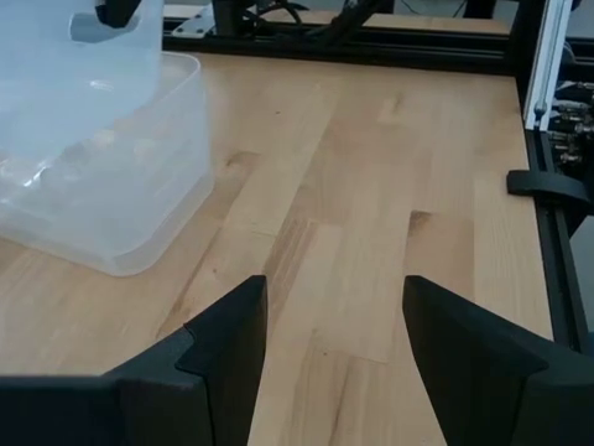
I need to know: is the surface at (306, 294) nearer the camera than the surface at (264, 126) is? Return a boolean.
True

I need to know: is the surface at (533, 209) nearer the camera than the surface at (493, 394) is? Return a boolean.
False

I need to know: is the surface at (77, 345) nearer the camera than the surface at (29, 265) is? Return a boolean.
True

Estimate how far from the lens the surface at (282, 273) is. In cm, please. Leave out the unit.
28.0

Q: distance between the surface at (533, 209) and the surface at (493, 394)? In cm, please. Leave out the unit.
29.1

